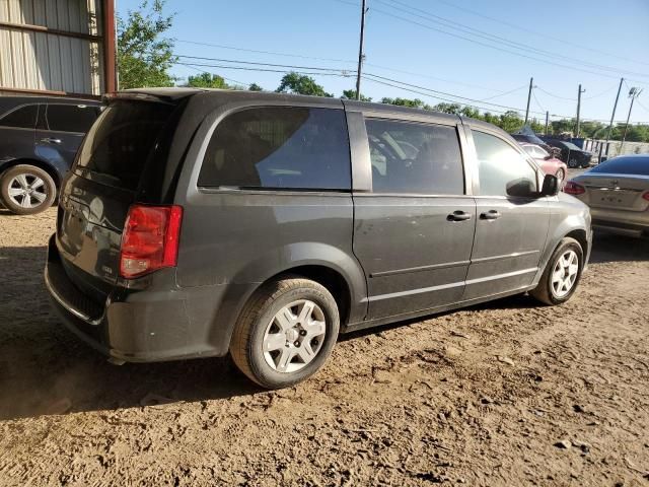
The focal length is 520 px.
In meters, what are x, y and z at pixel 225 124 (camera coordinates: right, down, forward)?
(-0.53, -0.64, 2.79)

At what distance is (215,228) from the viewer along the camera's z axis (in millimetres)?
2668

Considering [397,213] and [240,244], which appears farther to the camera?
[397,213]

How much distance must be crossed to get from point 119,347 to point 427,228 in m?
2.08

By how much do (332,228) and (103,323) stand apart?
1341 mm

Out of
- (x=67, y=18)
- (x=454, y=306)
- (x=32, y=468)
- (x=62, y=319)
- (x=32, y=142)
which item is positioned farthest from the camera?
(x=67, y=18)

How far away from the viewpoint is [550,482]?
7.98 ft

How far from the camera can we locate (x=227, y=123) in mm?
2797

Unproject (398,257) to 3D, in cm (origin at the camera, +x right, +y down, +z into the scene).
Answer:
(49, 9, 344)

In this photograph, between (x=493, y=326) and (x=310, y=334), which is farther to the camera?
(x=493, y=326)

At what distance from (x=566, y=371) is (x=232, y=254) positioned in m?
2.48

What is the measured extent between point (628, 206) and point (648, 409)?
5199 mm

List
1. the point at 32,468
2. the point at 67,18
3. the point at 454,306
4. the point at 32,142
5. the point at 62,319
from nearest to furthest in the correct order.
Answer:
the point at 32,468 → the point at 62,319 → the point at 454,306 → the point at 32,142 → the point at 67,18

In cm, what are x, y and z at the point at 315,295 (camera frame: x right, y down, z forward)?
(-5, 31, 306)

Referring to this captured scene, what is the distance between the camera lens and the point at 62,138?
25.0ft

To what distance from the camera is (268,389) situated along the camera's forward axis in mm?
3104

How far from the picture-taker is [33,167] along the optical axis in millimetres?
7438

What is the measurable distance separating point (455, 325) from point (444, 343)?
1.53ft

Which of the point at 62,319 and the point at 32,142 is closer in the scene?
the point at 62,319

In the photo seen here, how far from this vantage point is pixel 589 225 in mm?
5207

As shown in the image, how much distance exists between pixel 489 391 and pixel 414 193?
1.37m

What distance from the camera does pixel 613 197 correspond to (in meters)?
7.64

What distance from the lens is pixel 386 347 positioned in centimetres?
387
